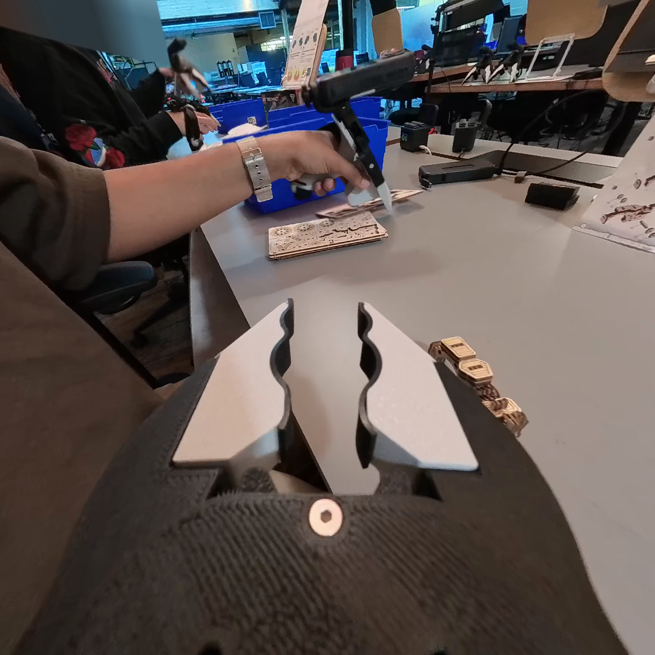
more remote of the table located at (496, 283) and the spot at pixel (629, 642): the table located at (496, 283)
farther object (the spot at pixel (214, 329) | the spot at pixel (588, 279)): the spot at pixel (214, 329)
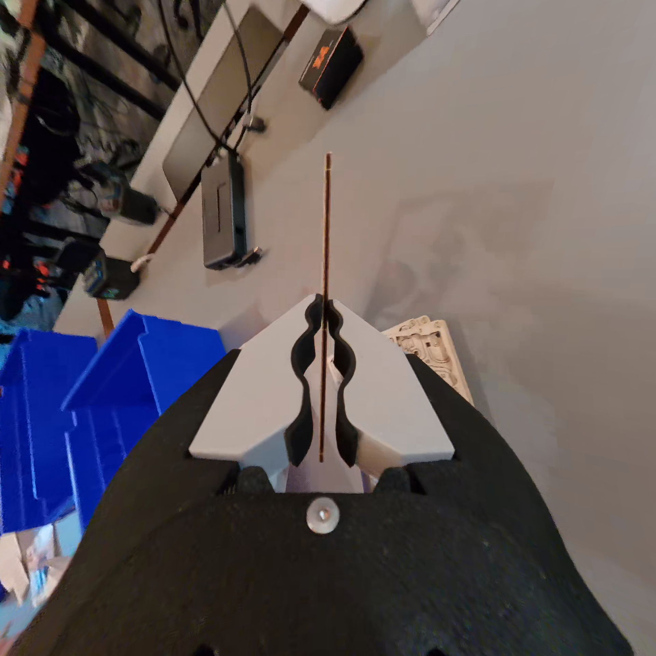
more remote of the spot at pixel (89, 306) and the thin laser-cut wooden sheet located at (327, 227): the spot at pixel (89, 306)
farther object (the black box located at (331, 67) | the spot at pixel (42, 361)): the spot at pixel (42, 361)
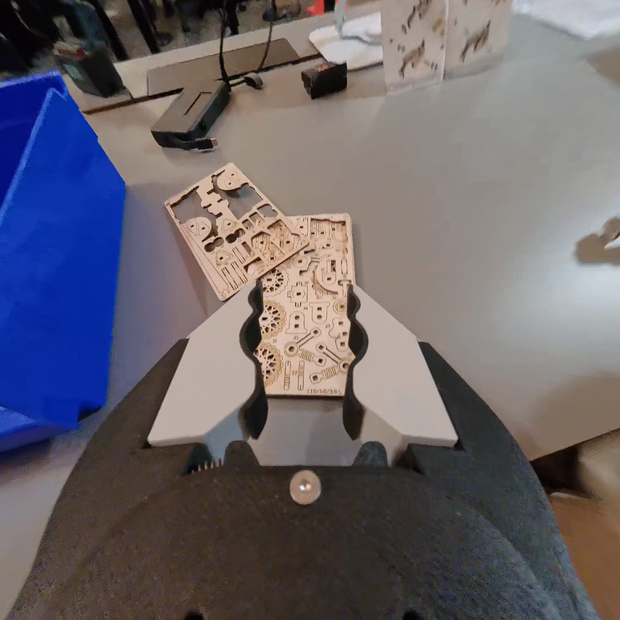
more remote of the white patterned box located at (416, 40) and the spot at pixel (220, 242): the white patterned box located at (416, 40)
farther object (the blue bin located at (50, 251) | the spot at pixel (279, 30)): the spot at pixel (279, 30)
